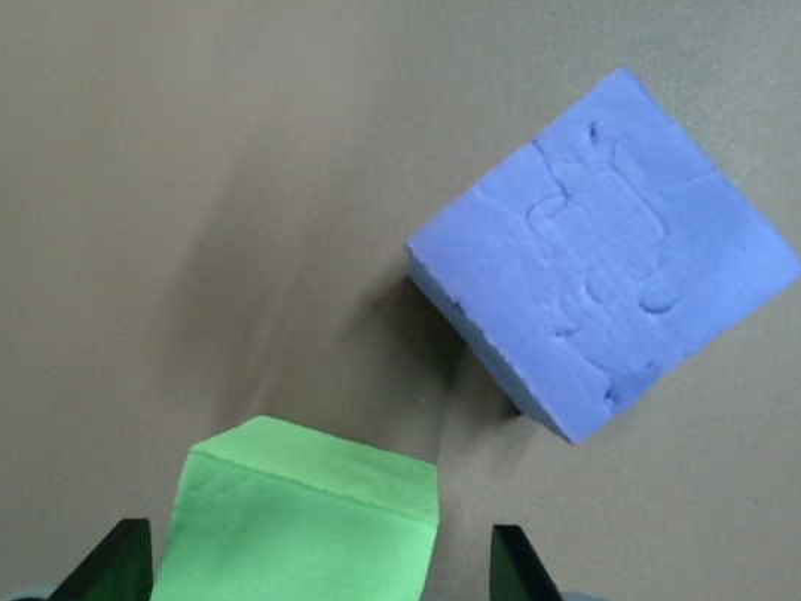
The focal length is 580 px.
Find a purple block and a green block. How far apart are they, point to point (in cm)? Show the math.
Purple block: pixel (596, 259), depth ~ 12.4 cm
Green block: pixel (299, 546), depth ~ 13.0 cm
Difference across the image ~ 9.1 cm
Depth difference = 13.0 - 12.4 = 0.6 cm
Total distance = sqrt(difference across the image**2 + depth difference**2) = sqrt(9.1**2 + 0.6**2) = 9.1 cm
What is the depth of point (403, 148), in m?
0.19
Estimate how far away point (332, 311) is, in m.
0.19
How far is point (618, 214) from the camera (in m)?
0.12
